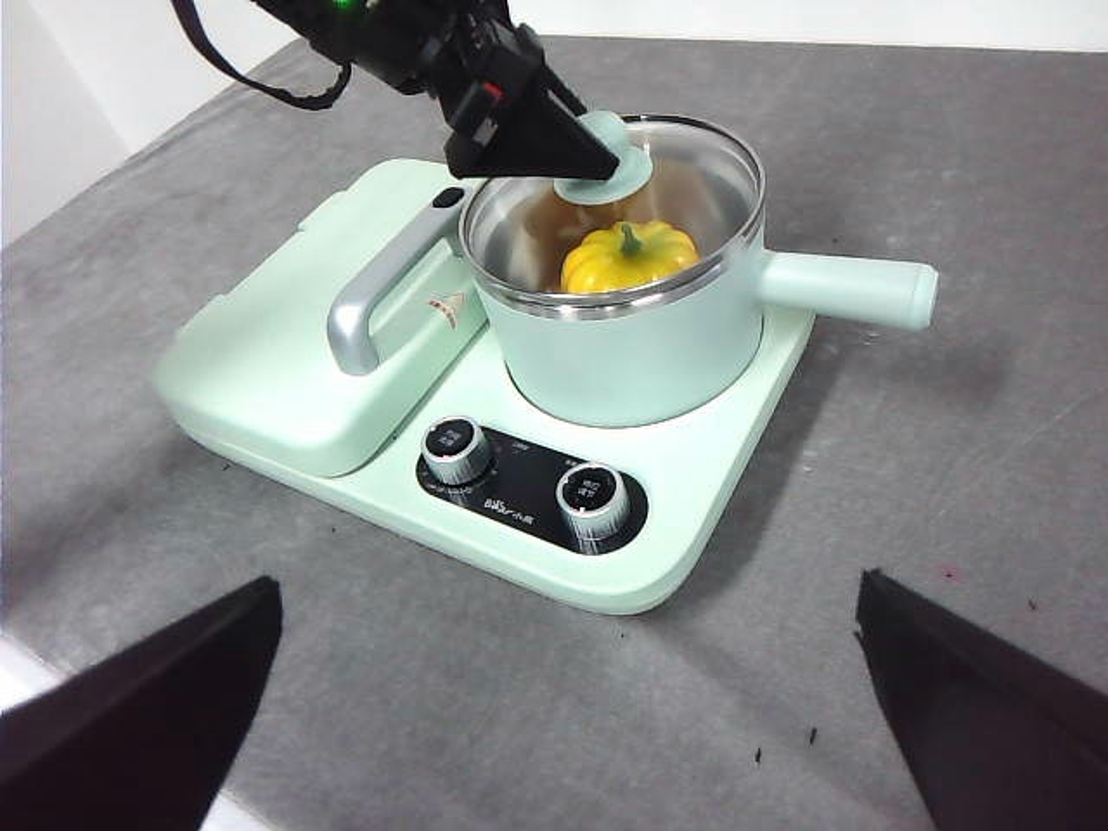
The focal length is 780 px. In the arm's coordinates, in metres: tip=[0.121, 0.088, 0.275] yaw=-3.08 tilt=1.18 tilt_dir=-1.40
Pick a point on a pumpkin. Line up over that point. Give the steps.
Pumpkin: at (624, 258)
Spot straight below the gripper: below the picture
Offset right in the picture ≈ -0.004 m
Offset up in the picture ≈ 0.303 m
Picture right, in the arm's axes = (cos(yaw), sin(yaw)) = (cos(-3.08), sin(-3.08)) = (-0.998, -0.062)
Picture up, in the arm's axes = (-sin(yaw), cos(yaw)) = (0.062, -0.998)
Move = offset right * picture right + offset up * picture up = -0.004 * (-0.998, -0.062) + 0.303 * (0.062, -0.998) = (0.023, -0.302) m
Target = tip + move = (0.121, 0.088) + (0.023, -0.302) = (0.144, -0.214) m
Distance to move = sqrt(0.023^2 + (-0.302)^2) = 0.303 m
Lined up to begin with (within 0.02 m)? 0.303 >= 0.02, so no
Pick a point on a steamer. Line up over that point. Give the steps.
Steamer: at (641, 357)
Spot straight below the gripper: below the picture
Offset right in the picture ≈ -0.001 m
Offset up in the picture ≈ 0.224 m
Picture right, in the arm's axes = (cos(yaw), sin(yaw)) = (cos(-3.08), sin(-3.08)) = (-0.998, -0.062)
Picture up, in the arm's axes = (-sin(yaw), cos(yaw)) = (0.062, -0.998)
Move = offset right * picture right + offset up * picture up = -0.001 * (-0.998, -0.062) + 0.224 * (0.062, -0.998) = (0.015, -0.223) m
Target = tip + move = (0.121, 0.088) + (0.015, -0.223) = (0.136, -0.135) m
Distance to move = sqrt(0.015^2 + (-0.223)^2) = 0.224 m
Lined up to begin with (within 0.02 m)? 0.224 >= 0.02, so no
